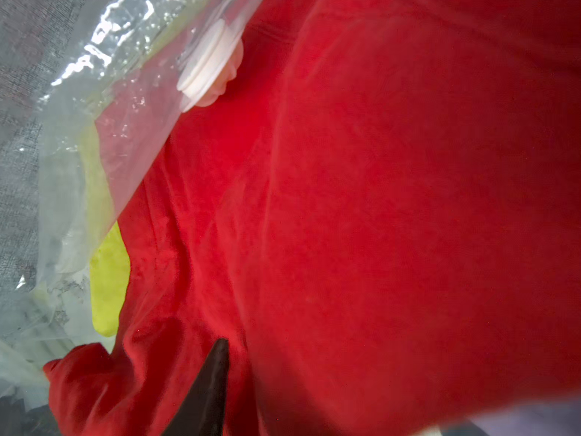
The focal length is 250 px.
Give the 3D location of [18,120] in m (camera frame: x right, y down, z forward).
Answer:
(-0.512, -0.170, 0.404)

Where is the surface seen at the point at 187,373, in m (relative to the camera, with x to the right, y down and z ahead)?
(-0.066, 0.092, 0.154)

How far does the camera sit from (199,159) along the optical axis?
0.170 m

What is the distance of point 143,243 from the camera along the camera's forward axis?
7.55 inches

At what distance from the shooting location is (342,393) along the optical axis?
115 millimetres

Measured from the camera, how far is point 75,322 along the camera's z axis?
15.16 inches

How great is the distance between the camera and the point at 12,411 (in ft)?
0.850

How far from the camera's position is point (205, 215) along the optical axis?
171mm

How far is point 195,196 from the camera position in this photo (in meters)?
0.175

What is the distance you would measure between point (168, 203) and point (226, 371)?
136 millimetres

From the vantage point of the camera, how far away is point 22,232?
0.444 m

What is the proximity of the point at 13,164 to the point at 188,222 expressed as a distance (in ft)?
1.698

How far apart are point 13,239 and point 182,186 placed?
0.540 meters

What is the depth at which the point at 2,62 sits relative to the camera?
37.2cm

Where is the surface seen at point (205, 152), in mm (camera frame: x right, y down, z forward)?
(-60, -43, 168)

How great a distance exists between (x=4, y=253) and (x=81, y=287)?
203mm
